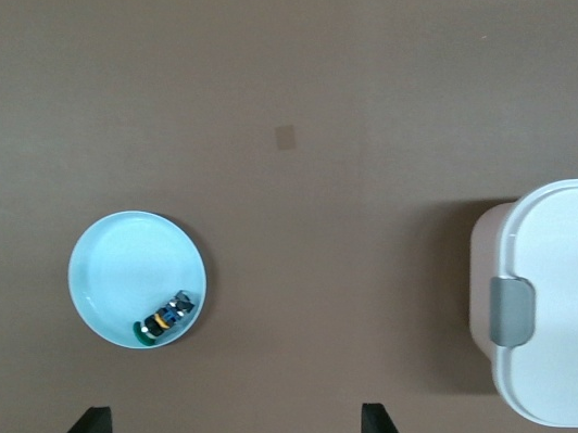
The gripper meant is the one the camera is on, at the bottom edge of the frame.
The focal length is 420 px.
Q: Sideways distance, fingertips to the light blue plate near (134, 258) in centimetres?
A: Left: 16.9 cm
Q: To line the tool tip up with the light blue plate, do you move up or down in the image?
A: Up
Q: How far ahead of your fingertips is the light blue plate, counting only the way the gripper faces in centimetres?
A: 40.7 cm
